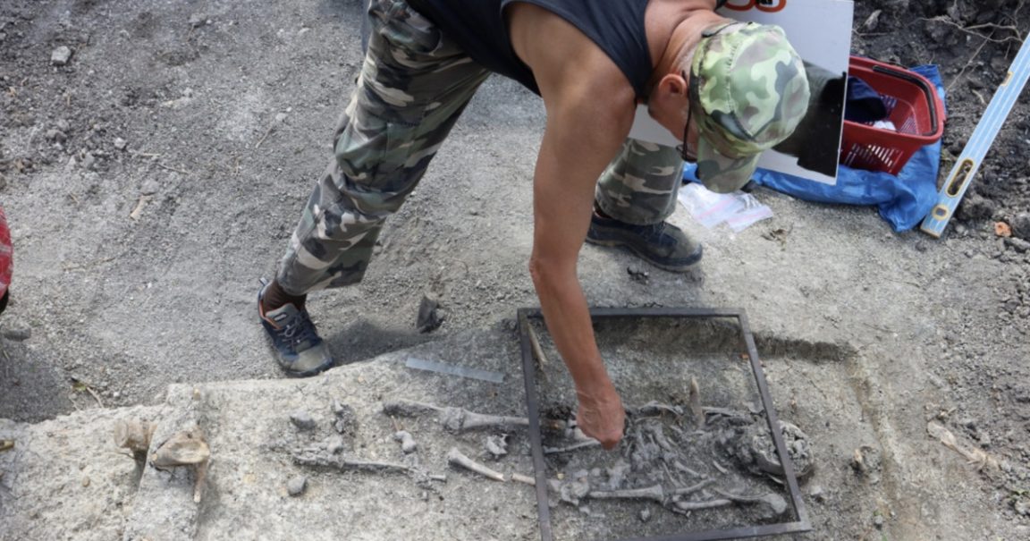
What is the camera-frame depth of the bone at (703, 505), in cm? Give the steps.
Edge pixels: (674, 506), (732, 503)
True span across the line of sight ≈ 23.1 cm
Apparent span = sqrt((732 - 674)^2 + (506 - 503)^2) = 58 px
Focal length ≈ 770 px
Depth = focal length * true span / apparent span = 770 * 23.1 / 58 = 306.7 cm
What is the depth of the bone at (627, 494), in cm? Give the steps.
Edge pixels: (589, 492), (666, 497)
True span across the line of sight ≈ 30.7 cm
Apparent span = sqrt((666 - 589)^2 + (497 - 492)^2) = 77 px
Depth = focal length * true span / apparent span = 770 * 30.7 / 77 = 307.0 cm
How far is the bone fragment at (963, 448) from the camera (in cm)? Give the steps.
Edge pixels: (927, 423), (999, 469)
True span across the line of sight ≈ 40.7 cm
Apparent span = sqrt((999 - 927)^2 + (469 - 423)^2) = 85 px
Depth = focal length * true span / apparent span = 770 * 40.7 / 85 = 368.7 cm
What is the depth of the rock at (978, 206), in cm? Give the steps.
Edge pixels: (957, 208), (995, 208)
True span across the line of sight ≈ 22.9 cm
Apparent span = 995 - 957 = 38 px
Depth = focal length * true span / apparent span = 770 * 22.9 / 38 = 464.0 cm
